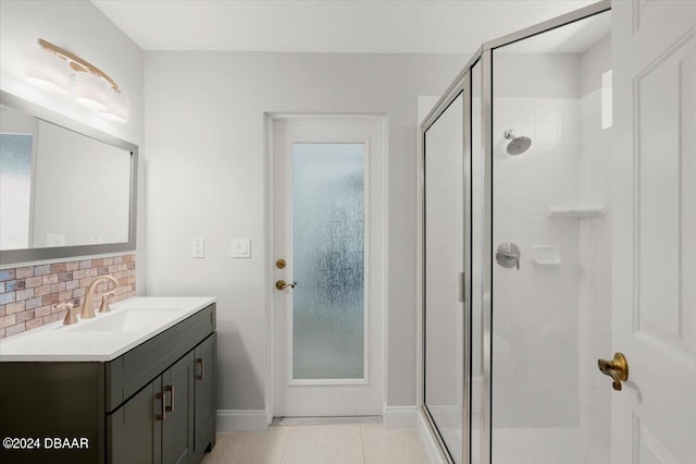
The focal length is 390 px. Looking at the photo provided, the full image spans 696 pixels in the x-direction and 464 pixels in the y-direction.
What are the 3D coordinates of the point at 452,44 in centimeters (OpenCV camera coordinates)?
(65, -115, 238)

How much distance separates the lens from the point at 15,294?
152 cm

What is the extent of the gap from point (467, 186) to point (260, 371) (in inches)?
69.7

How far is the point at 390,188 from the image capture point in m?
2.50

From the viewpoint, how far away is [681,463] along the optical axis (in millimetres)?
737

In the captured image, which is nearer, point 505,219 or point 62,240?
point 505,219

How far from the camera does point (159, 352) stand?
1.64 m

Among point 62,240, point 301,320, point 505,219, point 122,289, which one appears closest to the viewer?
point 505,219

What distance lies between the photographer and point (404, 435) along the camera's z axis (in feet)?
8.02

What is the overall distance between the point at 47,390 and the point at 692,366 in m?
1.75

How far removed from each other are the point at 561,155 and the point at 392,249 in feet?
4.36

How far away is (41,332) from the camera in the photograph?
61.5 inches

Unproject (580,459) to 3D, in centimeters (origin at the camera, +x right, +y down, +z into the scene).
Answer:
(82, 80, 136)

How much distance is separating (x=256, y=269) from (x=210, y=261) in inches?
11.8

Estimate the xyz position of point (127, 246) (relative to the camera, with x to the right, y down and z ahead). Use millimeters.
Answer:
(-1296, 86, 2273)

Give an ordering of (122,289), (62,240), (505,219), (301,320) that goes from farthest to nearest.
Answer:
(301,320) > (122,289) > (62,240) > (505,219)

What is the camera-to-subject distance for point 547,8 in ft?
6.59

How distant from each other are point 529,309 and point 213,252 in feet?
6.17

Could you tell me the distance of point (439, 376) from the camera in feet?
6.88

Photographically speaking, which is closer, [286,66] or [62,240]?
[62,240]

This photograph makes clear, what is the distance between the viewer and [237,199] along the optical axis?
98.3 inches

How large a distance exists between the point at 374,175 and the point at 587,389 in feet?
5.64
